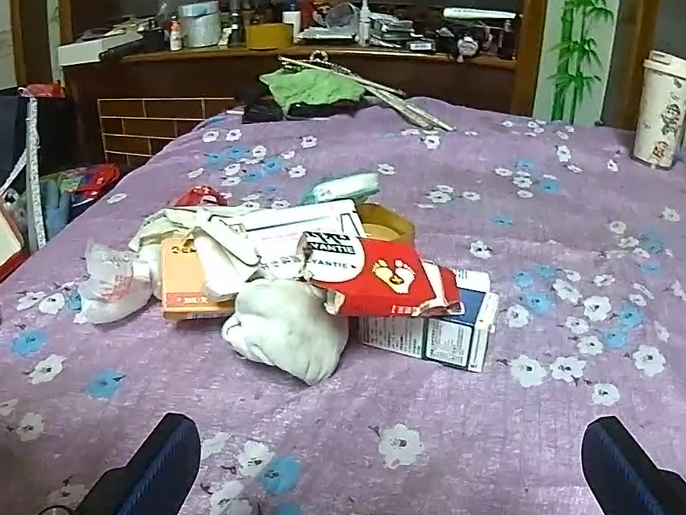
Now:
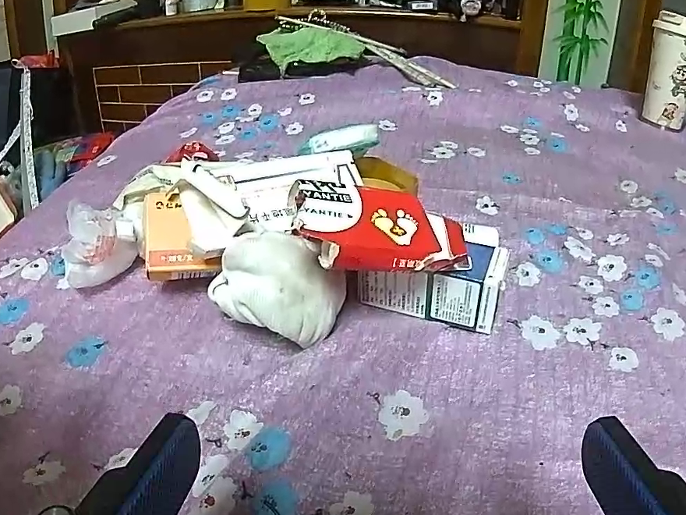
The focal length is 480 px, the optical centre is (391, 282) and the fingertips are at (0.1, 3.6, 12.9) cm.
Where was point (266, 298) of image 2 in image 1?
[276, 339]
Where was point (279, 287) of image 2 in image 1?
[288, 330]
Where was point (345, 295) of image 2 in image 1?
[348, 337]
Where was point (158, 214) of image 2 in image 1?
[174, 258]
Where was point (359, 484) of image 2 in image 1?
[361, 507]
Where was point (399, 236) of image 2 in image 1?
[398, 285]
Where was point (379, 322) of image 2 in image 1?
[379, 362]
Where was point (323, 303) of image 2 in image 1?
[328, 345]
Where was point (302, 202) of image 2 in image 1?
[310, 253]
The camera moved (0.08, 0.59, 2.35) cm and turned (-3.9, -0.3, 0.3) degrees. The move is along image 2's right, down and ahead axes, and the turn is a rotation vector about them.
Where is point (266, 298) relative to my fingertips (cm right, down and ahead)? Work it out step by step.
Same point in image 1: (276, 339)
Lens distortion: too large to triangulate
Depth ≈ 21.5 cm
Right of the camera = (x - centre x) × depth / focal length = (266 - 391) × 21.5 / 480 = -5.6 cm
Down from the camera = (y - centre y) × depth / focal length = (298 - 282) × 21.5 / 480 = 0.7 cm
Offset = (right, down, depth) - fingertips = (-5.6, 0.7, 21.5) - (0.1, 3.6, 12.9) = (-5.7, -2.9, 8.6) cm
Between the fingers? no
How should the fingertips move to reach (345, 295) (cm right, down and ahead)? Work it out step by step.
Same point in image 1: (348, 337)
Lens distortion: small
Corrected for the turn = (348, 337) rotated by (3.9, 0.3, -0.3) degrees = (351, 304)
Disparity in y = 304 - 295 = 9 px, too small to triangulate
Depth ≈ 25.1 cm
Right of the camera = (x - centre x) × depth / focal length = (345 - 391) × 25.1 / 480 = -2.4 cm
Down from the camera = (y - centre y) × depth / focal length = (295 - 282) × 25.1 / 480 = 0.7 cm
Offset = (right, down, depth) - fingertips = (-2.4, 0.7, 25.1) - (0.1, 3.6, 12.9) = (-2.5, -2.9, 12.2) cm
Between the fingers? no
